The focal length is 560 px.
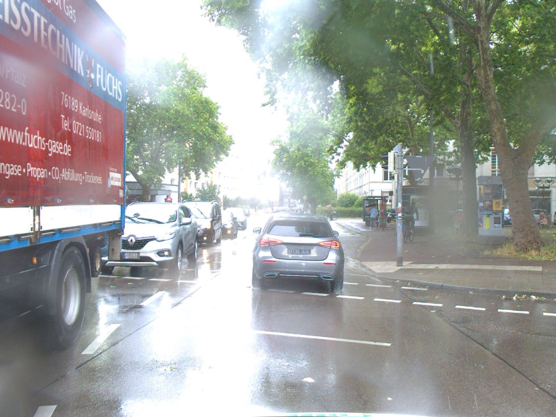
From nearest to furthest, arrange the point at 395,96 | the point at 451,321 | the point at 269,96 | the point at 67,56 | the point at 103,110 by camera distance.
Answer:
the point at 67,56, the point at 103,110, the point at 451,321, the point at 269,96, the point at 395,96

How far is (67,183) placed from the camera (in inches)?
225

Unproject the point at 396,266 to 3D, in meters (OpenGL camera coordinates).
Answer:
(3.46, -1.62, -16.25)

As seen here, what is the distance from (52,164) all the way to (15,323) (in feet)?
4.90

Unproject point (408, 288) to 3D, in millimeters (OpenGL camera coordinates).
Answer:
(2807, -1640, -11960)

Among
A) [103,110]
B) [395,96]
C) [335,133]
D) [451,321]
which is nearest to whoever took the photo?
[103,110]

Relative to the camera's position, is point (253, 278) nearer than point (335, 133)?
Yes

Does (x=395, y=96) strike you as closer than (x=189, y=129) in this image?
Yes

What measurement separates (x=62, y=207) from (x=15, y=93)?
1.39 m

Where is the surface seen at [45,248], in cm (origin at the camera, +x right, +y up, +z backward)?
(-214, -35, -525)

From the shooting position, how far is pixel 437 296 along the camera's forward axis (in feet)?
35.9

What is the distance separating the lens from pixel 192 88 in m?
61.4

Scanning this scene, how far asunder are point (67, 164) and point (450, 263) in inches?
510

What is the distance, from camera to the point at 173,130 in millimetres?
58685

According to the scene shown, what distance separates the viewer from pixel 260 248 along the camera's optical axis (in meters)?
10.2

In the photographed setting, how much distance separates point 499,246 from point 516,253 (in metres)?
4.17

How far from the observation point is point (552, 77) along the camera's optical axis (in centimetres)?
2712

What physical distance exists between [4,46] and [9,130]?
61 centimetres

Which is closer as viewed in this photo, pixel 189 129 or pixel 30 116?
pixel 30 116

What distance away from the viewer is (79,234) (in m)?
6.14

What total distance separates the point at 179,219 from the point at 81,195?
7177 millimetres

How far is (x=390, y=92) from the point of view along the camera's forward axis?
32626 mm

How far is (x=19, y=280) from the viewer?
550 cm
